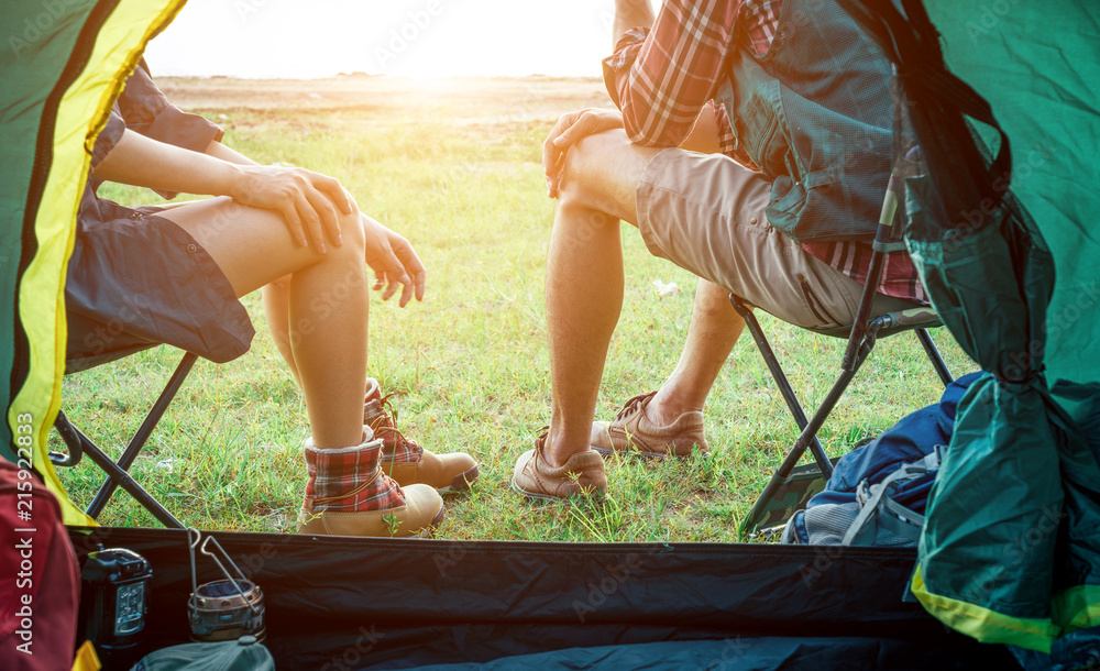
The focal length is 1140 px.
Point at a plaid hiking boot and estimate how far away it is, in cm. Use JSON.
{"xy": [363, 495], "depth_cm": 189.3}
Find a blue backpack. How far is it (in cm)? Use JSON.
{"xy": [881, 483], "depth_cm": 167.1}
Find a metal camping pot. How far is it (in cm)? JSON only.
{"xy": [223, 601], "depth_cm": 155.1}
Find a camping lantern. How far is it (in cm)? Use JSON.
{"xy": [114, 600], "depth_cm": 152.1}
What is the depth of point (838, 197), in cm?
162.6
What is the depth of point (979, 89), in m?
1.47
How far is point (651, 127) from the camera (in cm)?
183.9
